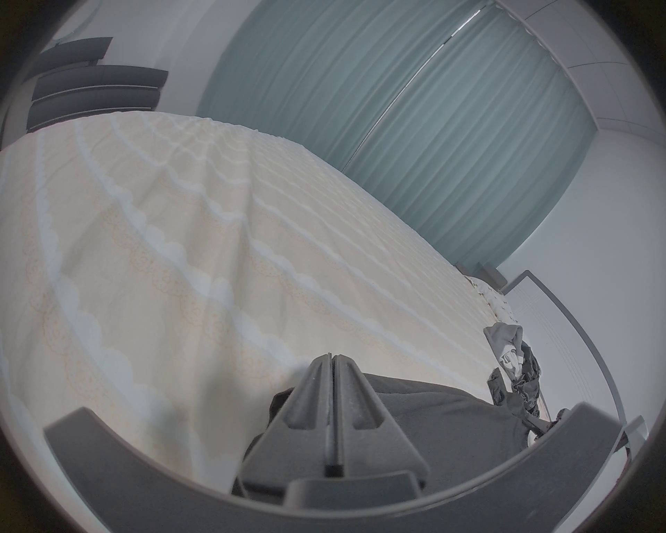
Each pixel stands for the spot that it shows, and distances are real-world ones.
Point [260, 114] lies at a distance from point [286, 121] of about 27.5 centimeters.
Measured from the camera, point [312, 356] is 12.1 centimeters away.
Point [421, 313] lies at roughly 27.7 centimeters from the camera.
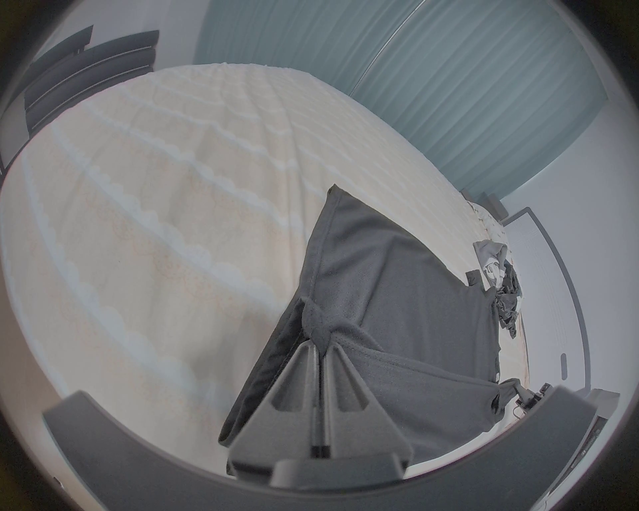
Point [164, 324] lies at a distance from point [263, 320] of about 6.9 centimeters.
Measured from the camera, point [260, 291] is 12.8 centimeters away.
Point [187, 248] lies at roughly 11.4 centimeters from the camera.
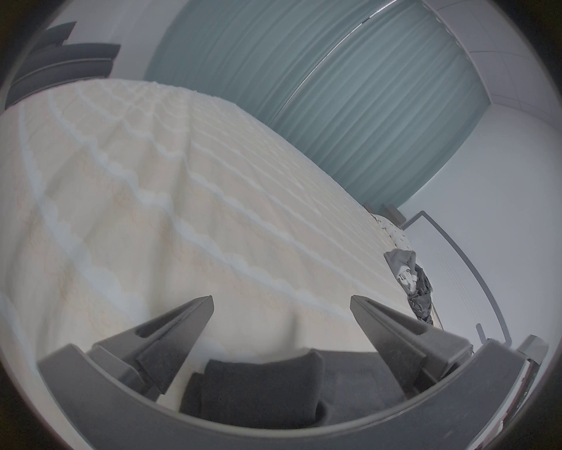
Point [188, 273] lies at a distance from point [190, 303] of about 3.3 centimeters.
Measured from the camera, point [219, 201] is 17.2 centimeters away.
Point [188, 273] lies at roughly 9.9 centimeters from the camera.
